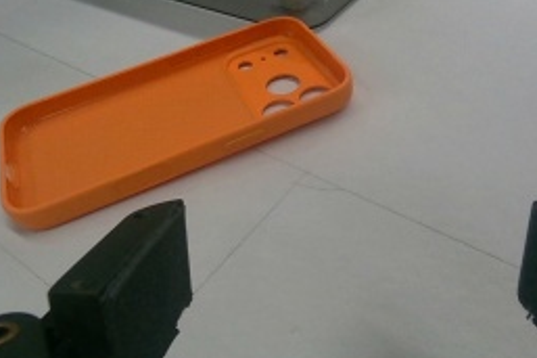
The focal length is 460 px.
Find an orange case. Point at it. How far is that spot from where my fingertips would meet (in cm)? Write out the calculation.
Where the fingertips would meet: at (348, 239), depth ≈ 11.2 cm
Orange case: at (109, 137), depth ≈ 20.6 cm
Forward = object depth - fingertip depth = 20.6 - 11.2 = 9.4 cm
Right of the fingertips ≈ -10.1 cm
Down from the fingertips ≈ -4.0 cm
Distance = √(forward² + right² + down²) = √(9.4² + (-10.1)² + (-4.0)²) = 14.4 cm
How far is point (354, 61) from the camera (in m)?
0.233
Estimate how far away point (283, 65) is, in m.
0.228
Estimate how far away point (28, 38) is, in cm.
27.5
